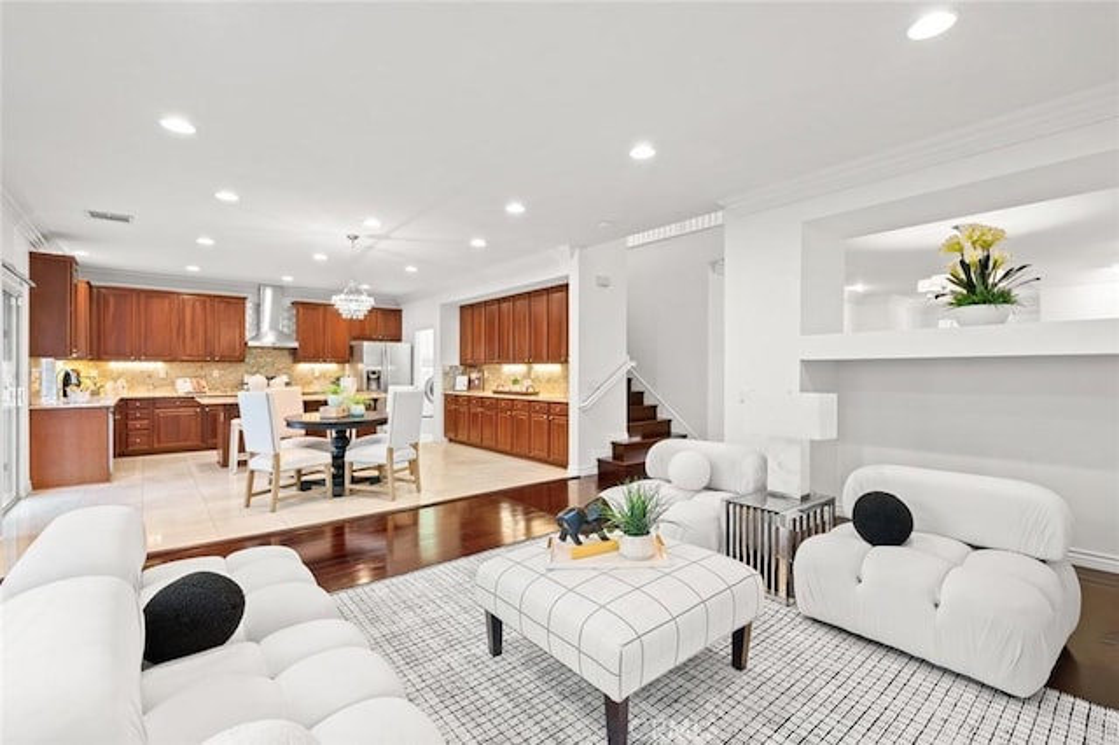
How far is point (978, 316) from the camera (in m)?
3.308
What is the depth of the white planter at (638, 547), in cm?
230.5
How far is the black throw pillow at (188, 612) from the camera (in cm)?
153.1
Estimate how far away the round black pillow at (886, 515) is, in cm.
259.0
